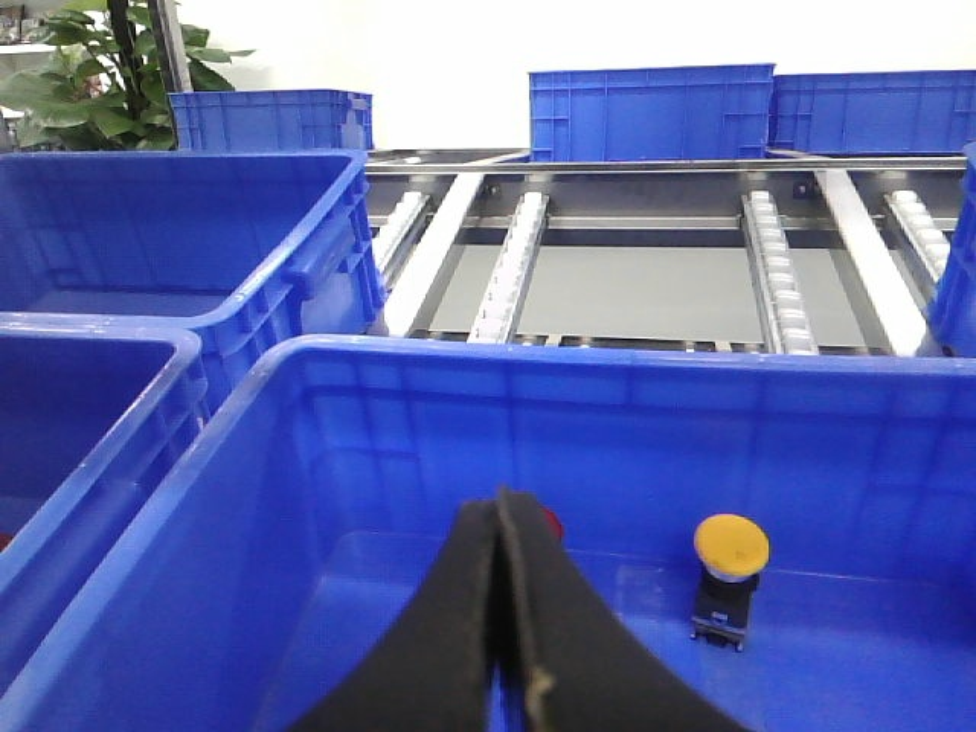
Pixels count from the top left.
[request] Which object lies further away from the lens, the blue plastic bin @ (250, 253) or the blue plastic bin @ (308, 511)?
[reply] The blue plastic bin @ (250, 253) lies farther out.
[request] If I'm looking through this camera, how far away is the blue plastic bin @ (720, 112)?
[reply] It's about 136.4 cm away.
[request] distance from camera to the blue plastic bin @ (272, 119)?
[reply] Roughly 184.0 cm.
